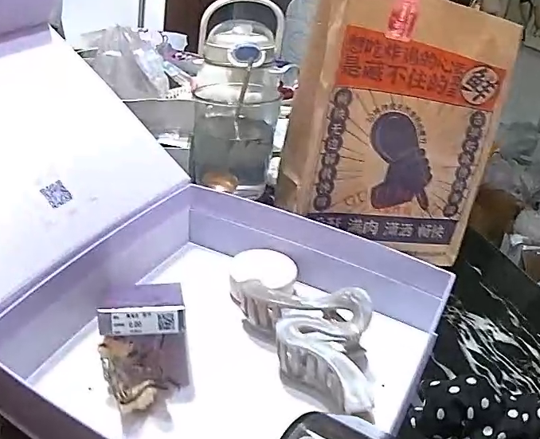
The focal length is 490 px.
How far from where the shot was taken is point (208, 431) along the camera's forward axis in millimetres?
255

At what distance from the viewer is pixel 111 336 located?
0.883 feet

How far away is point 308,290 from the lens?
0.375 metres

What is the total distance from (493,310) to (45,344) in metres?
0.352

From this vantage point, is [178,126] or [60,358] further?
[178,126]

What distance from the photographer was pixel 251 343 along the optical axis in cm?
32.1

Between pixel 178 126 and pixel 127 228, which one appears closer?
pixel 127 228

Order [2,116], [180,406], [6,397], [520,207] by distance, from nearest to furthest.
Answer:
[6,397] < [180,406] < [2,116] < [520,207]

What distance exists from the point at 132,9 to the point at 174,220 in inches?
29.93

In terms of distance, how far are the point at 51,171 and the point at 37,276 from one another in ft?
0.276

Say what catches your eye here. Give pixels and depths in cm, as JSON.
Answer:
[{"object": "small labelled card", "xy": [142, 318], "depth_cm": 26.2}, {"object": "brownish ornament", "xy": [138, 381], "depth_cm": 26.3}, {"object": "box", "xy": [205, 306], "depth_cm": 35.1}, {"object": "small round white pot", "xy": [263, 272], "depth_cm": 35.6}, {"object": "brown paper bag", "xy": [396, 115], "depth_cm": 36.0}]

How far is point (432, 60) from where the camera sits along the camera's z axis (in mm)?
339

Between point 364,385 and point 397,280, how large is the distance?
11.3 centimetres

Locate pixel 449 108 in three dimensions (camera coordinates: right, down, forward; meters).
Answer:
(0.134, -0.092, 0.359)

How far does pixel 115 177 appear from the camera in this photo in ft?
1.167

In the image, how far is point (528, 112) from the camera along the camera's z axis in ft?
6.991

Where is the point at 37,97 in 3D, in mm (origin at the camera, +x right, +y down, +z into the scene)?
(-184, -107, 353)

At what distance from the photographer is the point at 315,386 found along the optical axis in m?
0.283
